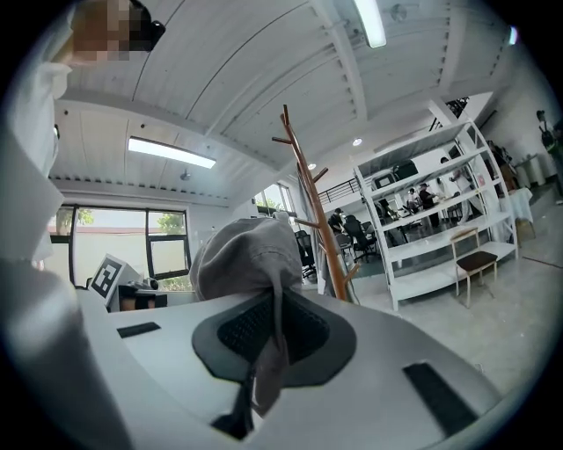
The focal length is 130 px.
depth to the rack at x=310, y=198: 1.6 feet
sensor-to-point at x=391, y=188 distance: 4.2 feet
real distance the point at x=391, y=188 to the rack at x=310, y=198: 4.7 feet
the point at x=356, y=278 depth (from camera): 6.7 feet
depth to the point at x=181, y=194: 9.0 feet
